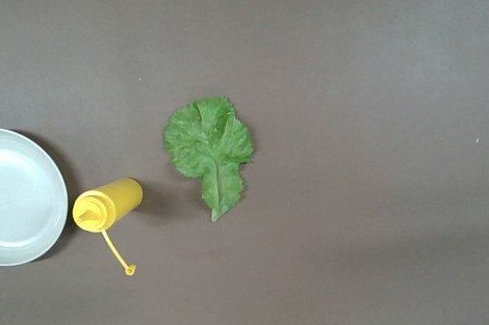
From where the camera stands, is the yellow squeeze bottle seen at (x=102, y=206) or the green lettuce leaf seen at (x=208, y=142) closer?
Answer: I'd say the yellow squeeze bottle.
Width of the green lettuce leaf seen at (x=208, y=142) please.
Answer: 110 mm or so.
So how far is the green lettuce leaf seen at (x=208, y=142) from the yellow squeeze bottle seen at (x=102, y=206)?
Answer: Straight line: 181 mm.
